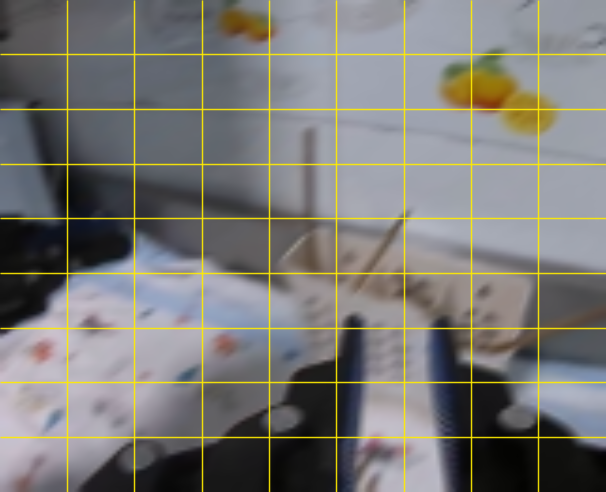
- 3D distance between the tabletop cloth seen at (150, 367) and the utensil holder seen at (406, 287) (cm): 29.1
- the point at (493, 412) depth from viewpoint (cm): 8.2
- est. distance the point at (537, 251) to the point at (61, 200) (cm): 70.3
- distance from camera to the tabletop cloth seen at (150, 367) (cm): 49.0
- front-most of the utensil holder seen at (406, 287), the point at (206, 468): point at (206, 468)
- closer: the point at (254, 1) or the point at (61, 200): point at (254, 1)
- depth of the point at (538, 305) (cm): 40.6
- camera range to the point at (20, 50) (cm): 62.5
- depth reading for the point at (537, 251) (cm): 40.2
